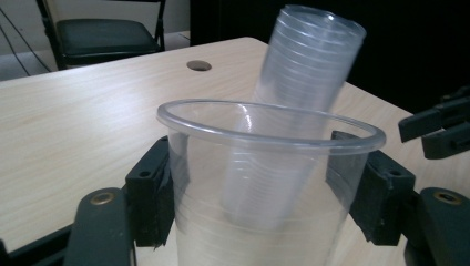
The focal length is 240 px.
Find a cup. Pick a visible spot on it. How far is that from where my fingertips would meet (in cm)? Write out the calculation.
Where the fingertips would meet: pixel (255, 149), depth ≈ 11.4 cm
Cup: pixel (265, 196), depth ≈ 6.0 cm
Ahead = object depth - fingertip depth = 6.0 - 11.4 = -5.4 cm
Right of the fingertips ≈ -0.2 cm
Down from the fingertips ≈ 0.8 cm
Straight-line distance = √(ahead² + right² + down²) = √((-5.4)² + (-0.2)² + 0.8²) = 5.5 cm
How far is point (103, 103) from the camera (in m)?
0.337
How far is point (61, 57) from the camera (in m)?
0.921
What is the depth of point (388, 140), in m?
0.387
